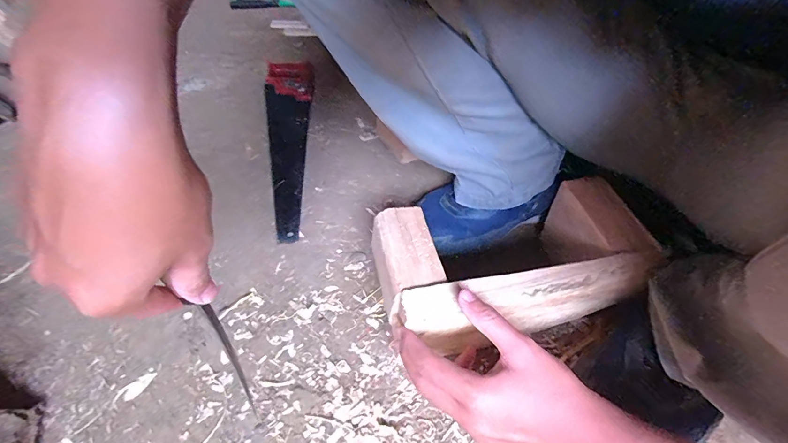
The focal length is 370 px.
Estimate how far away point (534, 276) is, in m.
0.35
